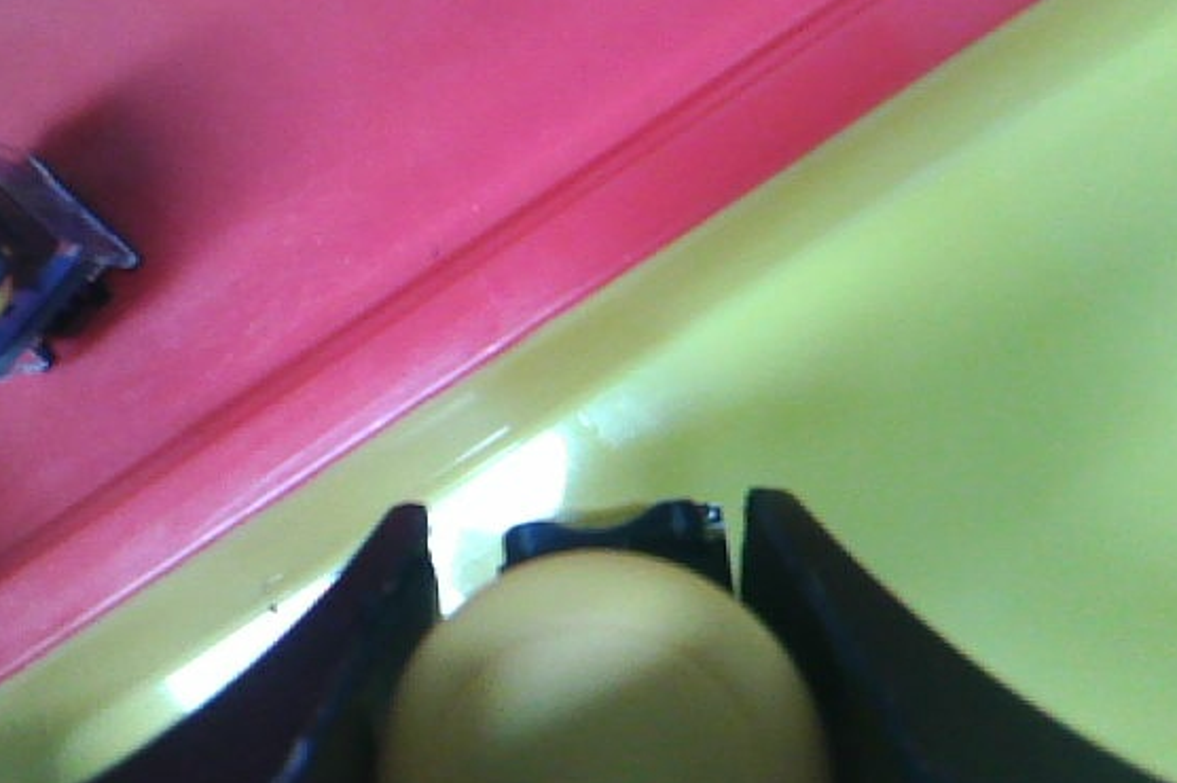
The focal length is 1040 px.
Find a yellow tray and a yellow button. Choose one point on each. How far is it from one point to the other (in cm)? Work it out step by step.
Yellow tray: at (1012, 301), depth ≈ 18.3 cm
Yellow button: at (598, 693), depth ≈ 8.6 cm
Offset across the image ≈ 8.0 cm
Depth offset = 18.3 − 8.6 = 9.7 cm
Distance = √(offset across the image² + depth offset²) = √(8.0² + 9.7²) = 12.6 cm
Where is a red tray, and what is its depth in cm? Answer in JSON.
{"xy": [441, 22], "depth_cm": 20.2}
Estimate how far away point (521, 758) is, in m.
0.085
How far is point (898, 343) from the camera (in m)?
0.185
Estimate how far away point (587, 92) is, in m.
0.197
